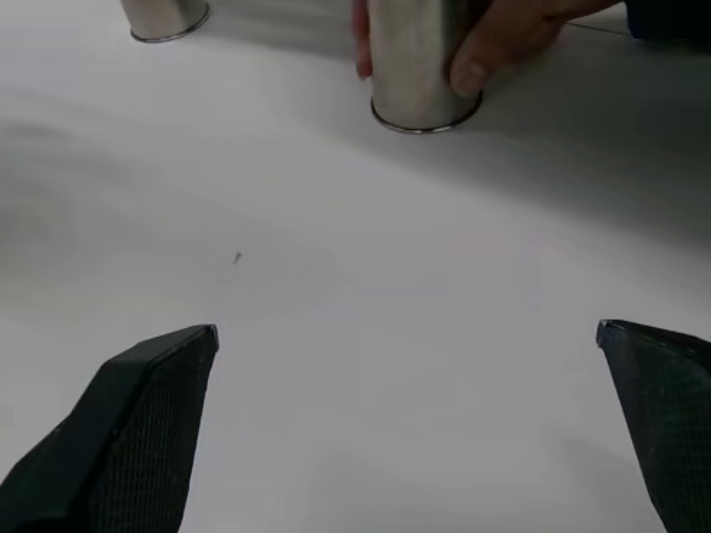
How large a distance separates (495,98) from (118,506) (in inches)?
11.45

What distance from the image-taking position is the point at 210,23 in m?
0.400

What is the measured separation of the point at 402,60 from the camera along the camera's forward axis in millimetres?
278

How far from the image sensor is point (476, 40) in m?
0.270

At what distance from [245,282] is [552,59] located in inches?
8.41

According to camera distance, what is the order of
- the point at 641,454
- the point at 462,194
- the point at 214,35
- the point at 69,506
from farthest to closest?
the point at 214,35 → the point at 462,194 → the point at 641,454 → the point at 69,506

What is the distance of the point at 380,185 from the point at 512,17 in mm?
97

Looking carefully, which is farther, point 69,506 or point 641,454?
point 641,454

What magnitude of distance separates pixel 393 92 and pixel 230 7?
0.618ft

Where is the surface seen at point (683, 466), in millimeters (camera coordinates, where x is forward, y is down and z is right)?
(76, 28, 45)

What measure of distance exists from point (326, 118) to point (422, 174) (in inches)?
2.83

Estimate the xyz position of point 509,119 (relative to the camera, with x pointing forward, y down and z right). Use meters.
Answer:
(0.296, -0.076, 0.080)

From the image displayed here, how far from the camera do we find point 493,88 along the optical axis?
313 mm

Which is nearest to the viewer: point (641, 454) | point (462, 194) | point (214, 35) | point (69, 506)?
point (69, 506)

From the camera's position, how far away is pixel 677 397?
0.259ft

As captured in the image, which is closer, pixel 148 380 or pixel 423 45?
pixel 148 380

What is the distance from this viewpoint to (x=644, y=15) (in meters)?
0.284

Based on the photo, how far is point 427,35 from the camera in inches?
10.59

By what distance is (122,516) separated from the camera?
0.205 feet

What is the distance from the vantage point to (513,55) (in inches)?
10.90

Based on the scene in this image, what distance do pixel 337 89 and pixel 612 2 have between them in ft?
0.484

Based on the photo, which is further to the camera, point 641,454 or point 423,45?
point 423,45

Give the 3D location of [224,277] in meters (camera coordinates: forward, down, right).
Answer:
(0.252, 0.005, -0.058)
